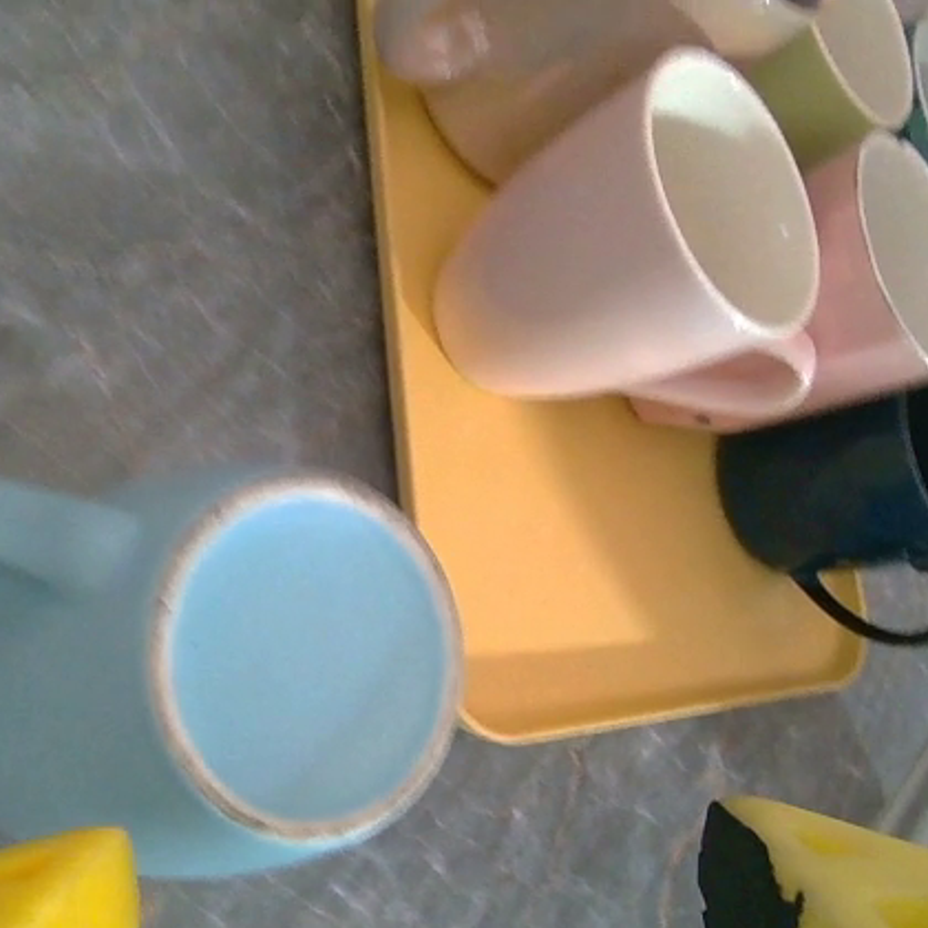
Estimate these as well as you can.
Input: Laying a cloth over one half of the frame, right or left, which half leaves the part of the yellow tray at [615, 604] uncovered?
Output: left
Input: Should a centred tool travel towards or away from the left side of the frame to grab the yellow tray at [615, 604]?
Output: away from
